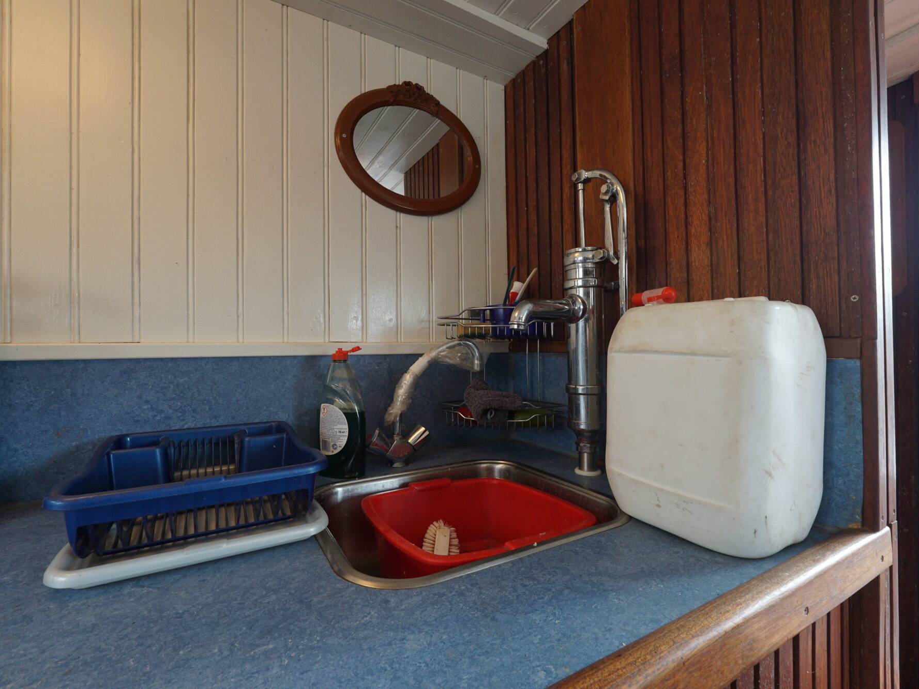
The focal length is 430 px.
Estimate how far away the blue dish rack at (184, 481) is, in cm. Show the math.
Endpoints: (44, 507), (320, 452)
Actual size ≈ 43.5 cm
Apparent size = √((320 − 44)² + (507 − 452)²) = 281 px
Distance = focal length × actual size ÷ apparent size = 430 × 43.5 ÷ 281 = 66.6 cm
